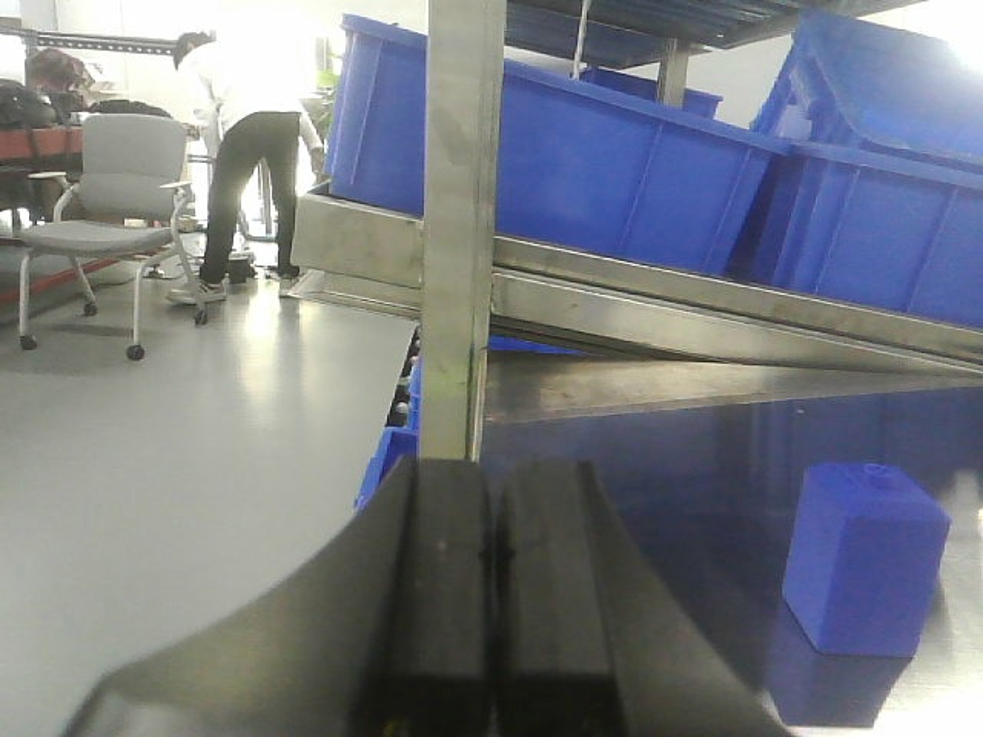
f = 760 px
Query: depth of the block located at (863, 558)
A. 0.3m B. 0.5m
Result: A
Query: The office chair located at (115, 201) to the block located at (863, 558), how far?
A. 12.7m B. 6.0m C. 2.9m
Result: C
